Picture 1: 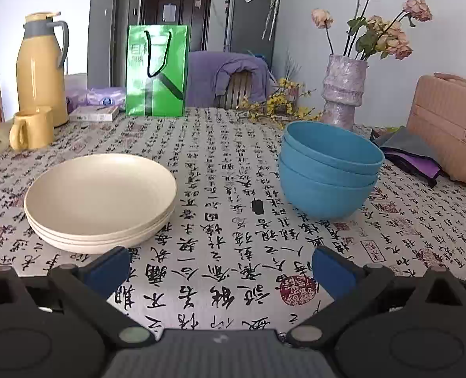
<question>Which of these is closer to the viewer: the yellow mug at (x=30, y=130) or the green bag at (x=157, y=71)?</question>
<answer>yellow mug</answer>
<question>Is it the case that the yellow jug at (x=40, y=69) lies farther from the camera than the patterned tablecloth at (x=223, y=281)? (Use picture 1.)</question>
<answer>Yes.</answer>
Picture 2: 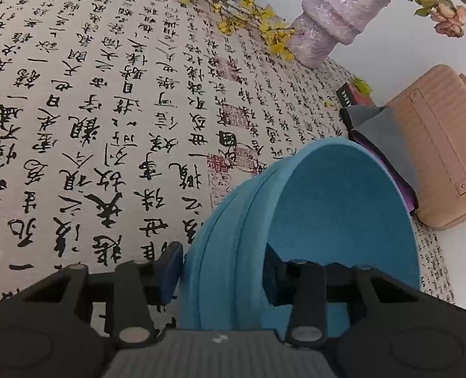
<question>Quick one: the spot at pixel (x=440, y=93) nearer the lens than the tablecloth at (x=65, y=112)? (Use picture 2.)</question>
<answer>No.</answer>
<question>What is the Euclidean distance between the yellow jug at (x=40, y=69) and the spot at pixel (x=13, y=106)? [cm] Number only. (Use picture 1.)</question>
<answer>295.4</answer>
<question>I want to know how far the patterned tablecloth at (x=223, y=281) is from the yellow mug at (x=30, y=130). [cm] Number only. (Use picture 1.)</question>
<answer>51.5</answer>
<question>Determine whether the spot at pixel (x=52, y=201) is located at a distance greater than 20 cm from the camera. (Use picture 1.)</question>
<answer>Yes.</answer>
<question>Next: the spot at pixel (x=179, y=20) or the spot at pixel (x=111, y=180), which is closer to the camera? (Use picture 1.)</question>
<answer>spot at pixel (x=111, y=180)</answer>
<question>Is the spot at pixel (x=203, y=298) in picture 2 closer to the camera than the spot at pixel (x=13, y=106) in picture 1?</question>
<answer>Yes.</answer>
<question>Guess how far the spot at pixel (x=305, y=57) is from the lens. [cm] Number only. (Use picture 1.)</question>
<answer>214.2</answer>
